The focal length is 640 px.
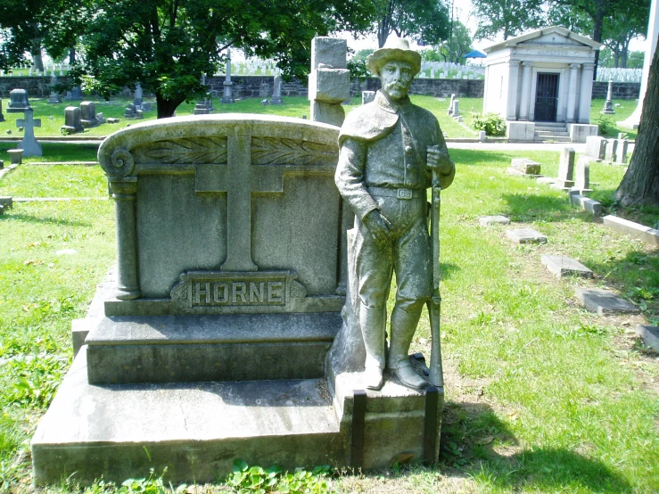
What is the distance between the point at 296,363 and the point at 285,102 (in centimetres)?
3055

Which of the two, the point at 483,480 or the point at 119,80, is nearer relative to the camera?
the point at 483,480

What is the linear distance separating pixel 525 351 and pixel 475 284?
179 centimetres

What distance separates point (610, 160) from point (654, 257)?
33.0ft

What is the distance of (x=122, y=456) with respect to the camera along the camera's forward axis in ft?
11.5

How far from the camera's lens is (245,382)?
164 inches

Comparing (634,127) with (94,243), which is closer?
(94,243)

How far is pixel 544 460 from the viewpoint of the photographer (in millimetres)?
3760

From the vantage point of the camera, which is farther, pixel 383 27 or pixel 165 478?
pixel 383 27

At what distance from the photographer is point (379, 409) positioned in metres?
3.60

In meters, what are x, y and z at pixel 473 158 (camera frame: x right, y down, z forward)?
(4.20, -2.58, 18.52)

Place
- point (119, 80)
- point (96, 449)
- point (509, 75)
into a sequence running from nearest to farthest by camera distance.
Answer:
point (96, 449) < point (119, 80) < point (509, 75)

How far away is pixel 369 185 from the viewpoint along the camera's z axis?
360 cm

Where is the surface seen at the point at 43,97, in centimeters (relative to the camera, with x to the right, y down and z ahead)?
(-1593, -831, 3544)

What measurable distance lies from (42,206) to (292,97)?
25.9 meters

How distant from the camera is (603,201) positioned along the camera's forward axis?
11188 mm

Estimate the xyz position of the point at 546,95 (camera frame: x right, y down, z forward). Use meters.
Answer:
(9.48, -6.61, 27.86)

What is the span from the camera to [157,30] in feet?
61.4

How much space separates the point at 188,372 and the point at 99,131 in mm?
22369

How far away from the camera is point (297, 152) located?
4.18m

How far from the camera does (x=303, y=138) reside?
4.14 m

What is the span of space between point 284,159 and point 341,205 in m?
0.49

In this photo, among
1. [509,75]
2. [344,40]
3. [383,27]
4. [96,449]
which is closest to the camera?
[96,449]
